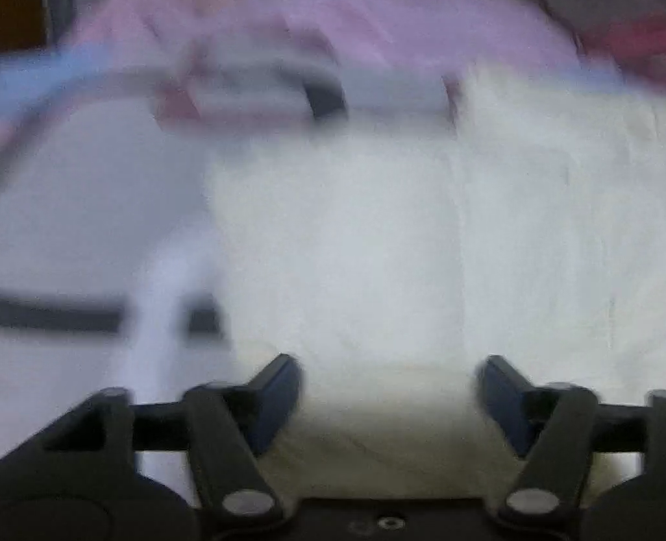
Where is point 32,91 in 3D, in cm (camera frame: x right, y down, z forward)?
(-26.3, -14.6, 33.1)

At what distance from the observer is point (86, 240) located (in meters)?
0.221

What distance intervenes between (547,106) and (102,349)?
0.915ft

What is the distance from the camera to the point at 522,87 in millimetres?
276

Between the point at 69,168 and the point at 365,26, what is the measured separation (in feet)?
0.951

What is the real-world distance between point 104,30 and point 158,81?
1.909 ft

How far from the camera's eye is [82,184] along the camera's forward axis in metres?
0.251

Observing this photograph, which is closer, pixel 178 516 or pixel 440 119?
pixel 178 516

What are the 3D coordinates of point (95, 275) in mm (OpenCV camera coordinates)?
(-112, 3, 206)

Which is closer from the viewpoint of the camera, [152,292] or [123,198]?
[152,292]

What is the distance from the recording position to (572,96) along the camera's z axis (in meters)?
0.284

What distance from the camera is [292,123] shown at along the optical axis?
0.985 ft

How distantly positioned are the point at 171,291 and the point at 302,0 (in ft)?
1.646

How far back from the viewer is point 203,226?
223mm

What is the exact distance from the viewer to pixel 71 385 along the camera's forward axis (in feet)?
0.555

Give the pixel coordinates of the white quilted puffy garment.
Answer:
(534, 232)

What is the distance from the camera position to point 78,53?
38.2 cm

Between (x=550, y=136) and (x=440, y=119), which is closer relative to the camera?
(x=550, y=136)
